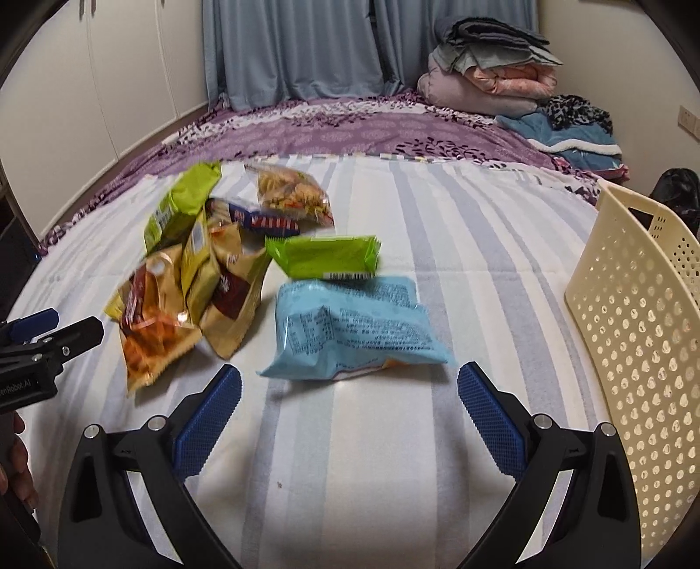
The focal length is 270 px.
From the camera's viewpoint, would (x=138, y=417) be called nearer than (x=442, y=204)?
Yes

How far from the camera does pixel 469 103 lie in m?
0.908

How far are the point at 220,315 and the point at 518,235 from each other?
279 mm

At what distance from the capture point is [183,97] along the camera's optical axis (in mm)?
871

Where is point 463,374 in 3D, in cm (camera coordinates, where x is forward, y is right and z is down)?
(10.4, 4.9, 3.7)

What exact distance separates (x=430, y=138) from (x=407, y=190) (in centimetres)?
53.4

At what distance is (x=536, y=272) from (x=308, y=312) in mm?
200

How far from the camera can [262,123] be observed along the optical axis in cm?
87.3

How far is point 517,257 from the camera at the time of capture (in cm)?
21.4

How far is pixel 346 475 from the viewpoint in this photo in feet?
0.367

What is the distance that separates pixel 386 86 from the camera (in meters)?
1.083

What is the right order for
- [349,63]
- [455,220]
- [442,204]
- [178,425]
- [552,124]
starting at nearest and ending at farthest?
[178,425] → [455,220] → [442,204] → [552,124] → [349,63]

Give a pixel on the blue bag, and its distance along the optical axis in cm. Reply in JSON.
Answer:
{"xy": [355, 328], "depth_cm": 13.4}

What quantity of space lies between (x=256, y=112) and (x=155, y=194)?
2.985ft

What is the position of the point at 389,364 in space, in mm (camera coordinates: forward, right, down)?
(149, 23, 43)

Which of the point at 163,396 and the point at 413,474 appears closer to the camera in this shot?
the point at 413,474

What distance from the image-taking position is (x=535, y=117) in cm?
78.5

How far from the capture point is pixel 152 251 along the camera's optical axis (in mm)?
217
